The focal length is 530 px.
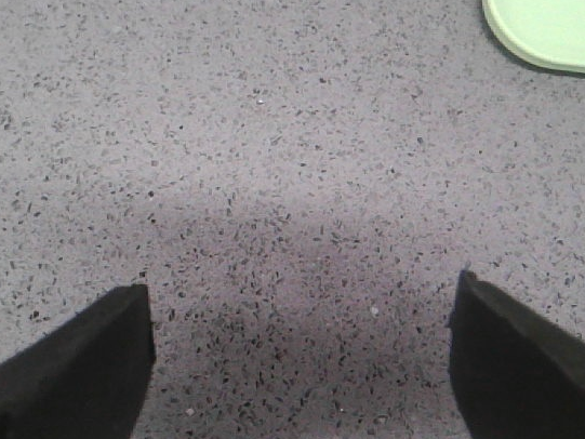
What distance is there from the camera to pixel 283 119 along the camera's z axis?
0.24 m

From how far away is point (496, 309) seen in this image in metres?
0.10

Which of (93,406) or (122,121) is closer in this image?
(93,406)

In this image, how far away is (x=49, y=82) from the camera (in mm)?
227

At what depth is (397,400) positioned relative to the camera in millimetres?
210

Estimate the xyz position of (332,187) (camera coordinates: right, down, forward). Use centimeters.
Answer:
(1.7, -1.4, 23.0)

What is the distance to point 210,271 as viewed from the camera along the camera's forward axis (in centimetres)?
21.4

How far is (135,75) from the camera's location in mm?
233

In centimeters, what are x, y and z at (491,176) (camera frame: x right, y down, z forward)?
(9.2, -2.0, 24.4)

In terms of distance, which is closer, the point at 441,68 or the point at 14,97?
the point at 14,97

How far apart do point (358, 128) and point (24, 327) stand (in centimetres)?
15.7

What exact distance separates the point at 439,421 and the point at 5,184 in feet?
0.64

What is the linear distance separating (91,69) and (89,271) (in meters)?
0.09

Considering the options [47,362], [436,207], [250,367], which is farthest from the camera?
[436,207]

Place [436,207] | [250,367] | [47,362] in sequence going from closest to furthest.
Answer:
[47,362] → [250,367] → [436,207]

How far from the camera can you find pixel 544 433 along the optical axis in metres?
0.08

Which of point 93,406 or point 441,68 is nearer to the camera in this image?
point 93,406

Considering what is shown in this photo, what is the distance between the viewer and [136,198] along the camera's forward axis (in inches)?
8.57

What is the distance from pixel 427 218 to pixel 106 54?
0.522 ft

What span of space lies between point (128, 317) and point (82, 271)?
0.12 metres

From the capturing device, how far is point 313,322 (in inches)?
8.41

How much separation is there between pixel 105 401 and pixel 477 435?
67 millimetres

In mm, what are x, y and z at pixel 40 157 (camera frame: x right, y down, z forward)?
(-103, -25, 218)
